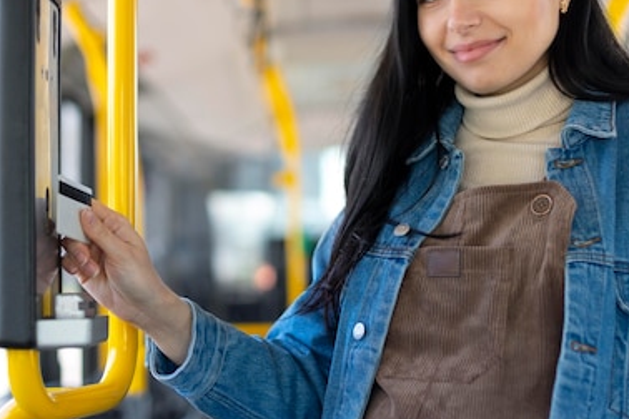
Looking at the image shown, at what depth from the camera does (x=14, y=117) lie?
0.95 meters

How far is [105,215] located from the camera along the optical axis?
1258 mm

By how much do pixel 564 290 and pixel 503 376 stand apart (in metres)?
0.14

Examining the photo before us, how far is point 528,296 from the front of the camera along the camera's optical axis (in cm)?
130

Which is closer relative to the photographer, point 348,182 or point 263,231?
point 348,182

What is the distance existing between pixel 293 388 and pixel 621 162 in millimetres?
614

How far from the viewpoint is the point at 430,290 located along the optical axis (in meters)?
1.38

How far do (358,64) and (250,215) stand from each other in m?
6.11

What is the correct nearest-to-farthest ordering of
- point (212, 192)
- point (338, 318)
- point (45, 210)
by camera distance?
point (45, 210)
point (338, 318)
point (212, 192)

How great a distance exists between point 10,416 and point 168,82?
5422 mm

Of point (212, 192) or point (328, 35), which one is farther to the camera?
point (212, 192)

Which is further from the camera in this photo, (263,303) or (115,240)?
(263,303)

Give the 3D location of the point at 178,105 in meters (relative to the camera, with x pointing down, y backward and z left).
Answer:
(-0.82, -7.52, 1.07)

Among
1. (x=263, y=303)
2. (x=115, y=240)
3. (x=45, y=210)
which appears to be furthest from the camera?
(x=263, y=303)

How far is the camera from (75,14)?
3.06 m

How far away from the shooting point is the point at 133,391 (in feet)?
13.6

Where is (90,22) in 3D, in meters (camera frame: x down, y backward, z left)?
(-0.81, -4.09, 0.96)

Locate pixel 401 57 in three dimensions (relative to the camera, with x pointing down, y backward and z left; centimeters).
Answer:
(-25, -157, -14)

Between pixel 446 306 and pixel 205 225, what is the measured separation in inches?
433

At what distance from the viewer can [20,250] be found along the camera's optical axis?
960 mm

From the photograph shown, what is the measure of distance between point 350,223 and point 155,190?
31.1 ft

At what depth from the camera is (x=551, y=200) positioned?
1.31m

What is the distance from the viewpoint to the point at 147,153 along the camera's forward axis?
9.65m
